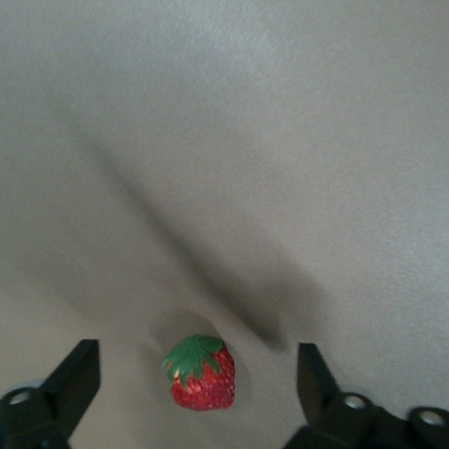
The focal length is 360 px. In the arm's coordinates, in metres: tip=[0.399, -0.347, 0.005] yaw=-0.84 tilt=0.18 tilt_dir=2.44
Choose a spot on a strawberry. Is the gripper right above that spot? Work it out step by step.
Strawberry: pixel (198, 365)
Going straight down, the gripper lands at: (199, 365)
Gap right in the picture ≈ 0.001 m
Gap up in the picture ≈ 0.002 m
Picture right, in the arm's axes = (cos(yaw), sin(yaw)) = (cos(-0.84), sin(-0.84)) = (0.667, -0.745)
Picture up, in the arm's axes = (-sin(yaw), cos(yaw)) = (0.745, 0.667)
Move = gap right · picture right + gap up · picture up = 0.001 · (0.667, -0.745) + 0.002 · (0.745, 0.667) = (0.002, 0.001) m
Target = tip + move = (0.399, -0.347) + (0.002, 0.001) = (0.401, -0.346) m
Length of the move = √(0.002² + 0.001²) = 0.002 m
Lined up (within 0.02 m)? 0.002 < 0.02, so yes
